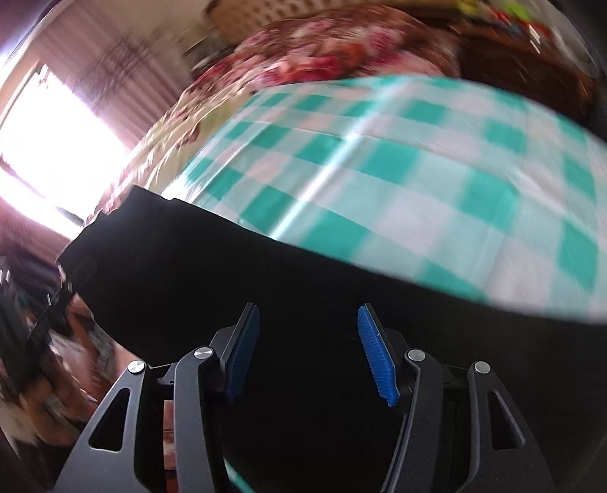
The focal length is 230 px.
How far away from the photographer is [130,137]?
1594 mm

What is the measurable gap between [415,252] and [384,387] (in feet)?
0.440

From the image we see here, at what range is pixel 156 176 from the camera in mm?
559

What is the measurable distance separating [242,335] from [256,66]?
1.093 m

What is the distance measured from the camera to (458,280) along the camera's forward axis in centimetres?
15.2

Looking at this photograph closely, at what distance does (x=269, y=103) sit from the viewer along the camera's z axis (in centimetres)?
43.8

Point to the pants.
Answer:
(265,273)

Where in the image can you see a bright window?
(57, 151)

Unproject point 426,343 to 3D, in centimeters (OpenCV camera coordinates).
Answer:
(8.0, 6.0, 13.1)

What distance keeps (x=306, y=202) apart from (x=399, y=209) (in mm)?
103

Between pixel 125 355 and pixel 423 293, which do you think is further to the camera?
pixel 125 355

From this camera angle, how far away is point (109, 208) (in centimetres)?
76.8

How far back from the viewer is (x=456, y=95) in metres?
0.231

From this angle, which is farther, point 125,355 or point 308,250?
point 125,355

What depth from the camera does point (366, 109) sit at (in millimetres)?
304

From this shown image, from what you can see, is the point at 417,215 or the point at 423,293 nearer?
the point at 423,293

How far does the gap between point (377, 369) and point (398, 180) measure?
7.54 inches

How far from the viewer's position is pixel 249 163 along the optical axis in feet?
1.133

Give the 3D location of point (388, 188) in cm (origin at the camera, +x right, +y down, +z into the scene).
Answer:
(8.3, -6.3, 21.6)
